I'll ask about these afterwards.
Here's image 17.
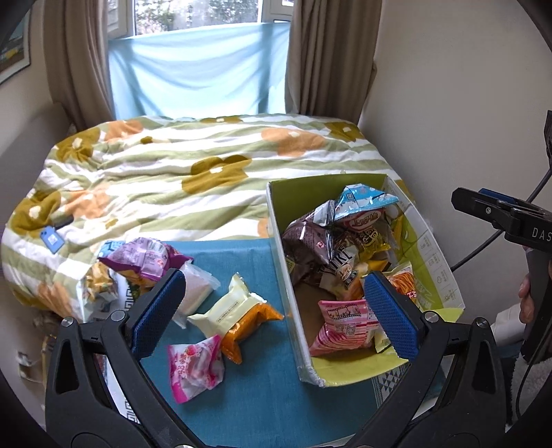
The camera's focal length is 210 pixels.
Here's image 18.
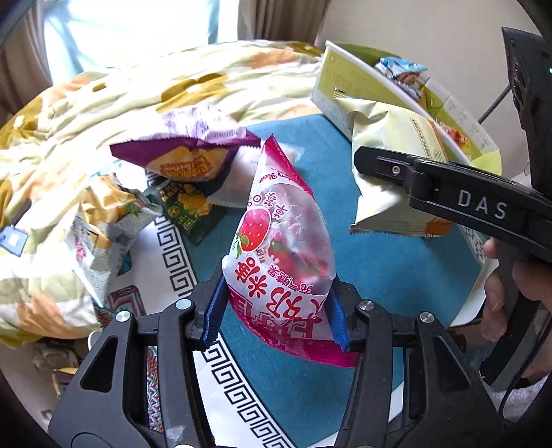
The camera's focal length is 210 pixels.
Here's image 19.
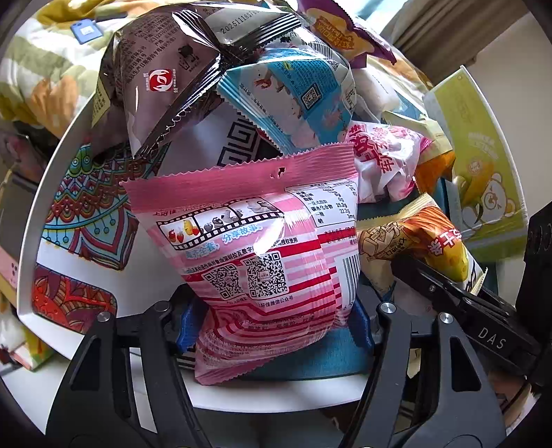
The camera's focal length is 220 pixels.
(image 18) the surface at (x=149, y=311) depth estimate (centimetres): 17
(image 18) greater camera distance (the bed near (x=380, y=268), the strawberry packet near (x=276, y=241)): bed
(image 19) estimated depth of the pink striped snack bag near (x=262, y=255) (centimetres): 7
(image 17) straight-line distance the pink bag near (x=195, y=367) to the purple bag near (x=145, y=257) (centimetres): 19
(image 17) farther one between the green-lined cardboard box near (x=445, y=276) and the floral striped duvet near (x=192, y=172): floral striped duvet
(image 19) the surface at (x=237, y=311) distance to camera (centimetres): 8
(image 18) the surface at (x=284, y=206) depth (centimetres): 9
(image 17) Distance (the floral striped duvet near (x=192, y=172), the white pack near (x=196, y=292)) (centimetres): 65
